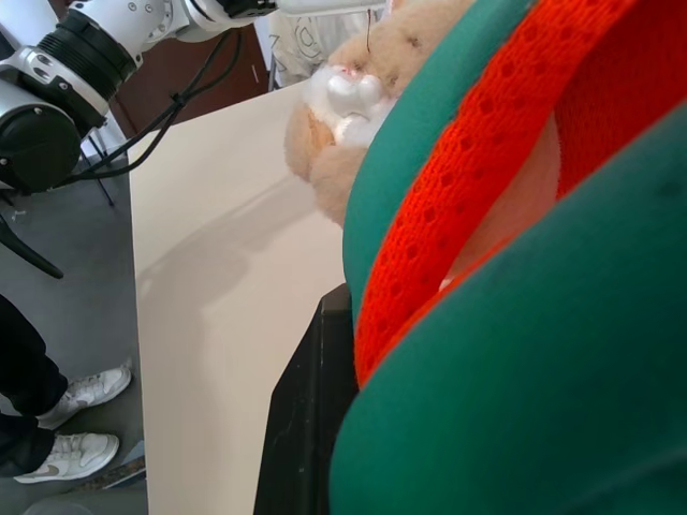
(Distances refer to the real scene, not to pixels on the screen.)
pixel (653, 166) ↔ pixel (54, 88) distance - 13.5 in
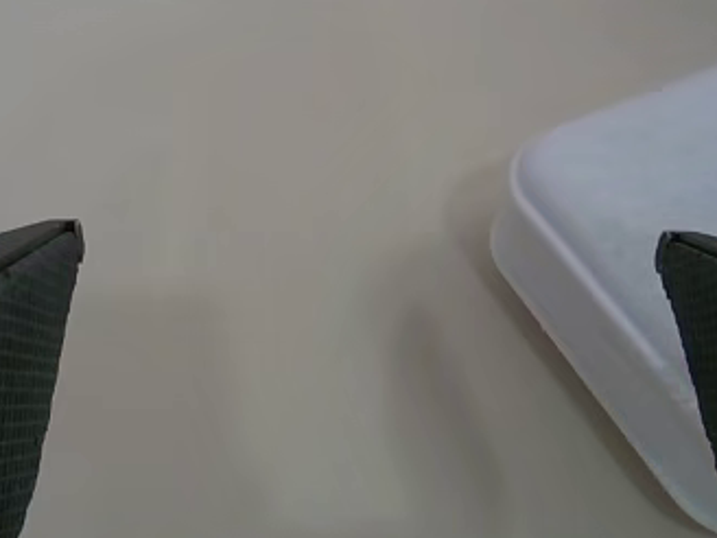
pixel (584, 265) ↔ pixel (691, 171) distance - 1.1 in
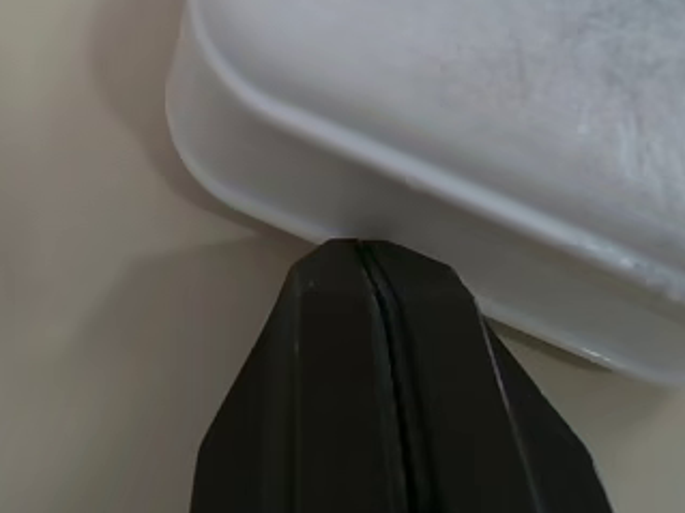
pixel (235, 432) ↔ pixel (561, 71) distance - 1.9 in
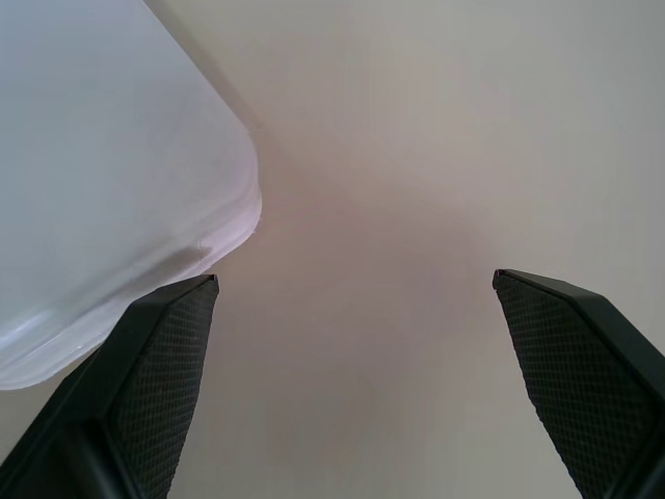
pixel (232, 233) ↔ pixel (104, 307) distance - 1.3 in
